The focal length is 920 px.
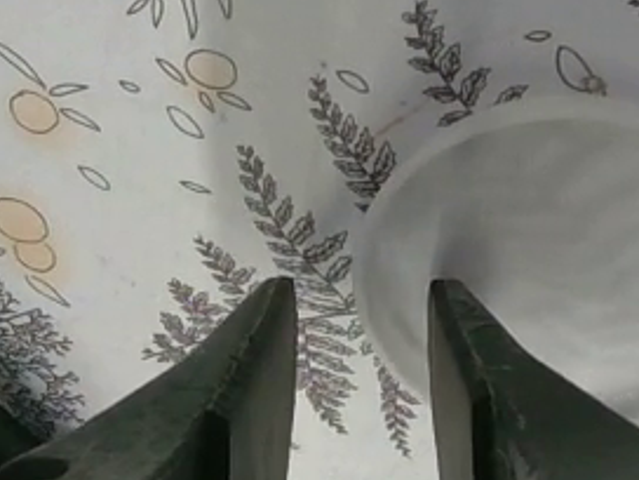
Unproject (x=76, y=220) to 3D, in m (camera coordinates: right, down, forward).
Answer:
(-0.043, -0.004, 0.164)

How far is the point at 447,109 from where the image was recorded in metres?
0.13

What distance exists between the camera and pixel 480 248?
145mm

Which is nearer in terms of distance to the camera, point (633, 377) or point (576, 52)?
point (576, 52)

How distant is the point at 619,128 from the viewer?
0.13 m

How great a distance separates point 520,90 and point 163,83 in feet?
0.18

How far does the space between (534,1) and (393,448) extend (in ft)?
0.30

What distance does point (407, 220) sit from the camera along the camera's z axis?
0.14 meters

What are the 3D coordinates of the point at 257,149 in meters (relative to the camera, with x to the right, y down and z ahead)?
(-0.010, -0.014, 0.145)

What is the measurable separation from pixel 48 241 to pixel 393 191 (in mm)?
66

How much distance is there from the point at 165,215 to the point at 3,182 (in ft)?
0.10

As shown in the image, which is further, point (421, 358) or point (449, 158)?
point (421, 358)

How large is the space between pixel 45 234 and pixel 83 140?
0.077 ft

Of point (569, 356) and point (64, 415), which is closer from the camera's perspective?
point (569, 356)

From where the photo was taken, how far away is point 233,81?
139 mm

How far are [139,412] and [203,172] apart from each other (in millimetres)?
65

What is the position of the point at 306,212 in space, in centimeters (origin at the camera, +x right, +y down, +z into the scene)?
(-0.2, -0.5, 15.0)

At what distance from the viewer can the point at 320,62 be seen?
134mm

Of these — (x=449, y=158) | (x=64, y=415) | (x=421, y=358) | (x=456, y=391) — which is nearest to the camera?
(x=456, y=391)

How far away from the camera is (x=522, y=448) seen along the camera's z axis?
0.08 metres

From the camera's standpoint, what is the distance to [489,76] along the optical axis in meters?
0.13

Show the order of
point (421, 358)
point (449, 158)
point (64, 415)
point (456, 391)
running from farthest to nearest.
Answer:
1. point (64, 415)
2. point (421, 358)
3. point (449, 158)
4. point (456, 391)

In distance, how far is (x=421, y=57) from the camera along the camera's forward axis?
0.13 m
